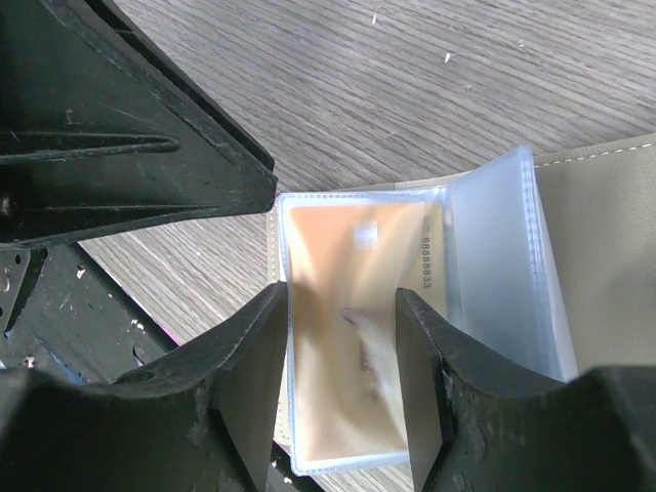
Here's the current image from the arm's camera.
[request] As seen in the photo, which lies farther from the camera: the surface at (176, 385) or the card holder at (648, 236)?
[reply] card holder at (648, 236)
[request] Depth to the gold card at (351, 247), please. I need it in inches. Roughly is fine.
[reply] 6
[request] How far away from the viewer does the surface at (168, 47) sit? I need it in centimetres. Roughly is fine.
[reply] 23
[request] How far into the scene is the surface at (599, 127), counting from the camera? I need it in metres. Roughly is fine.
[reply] 0.13
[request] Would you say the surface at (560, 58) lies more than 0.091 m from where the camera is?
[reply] yes
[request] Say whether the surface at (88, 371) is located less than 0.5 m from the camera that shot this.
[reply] yes
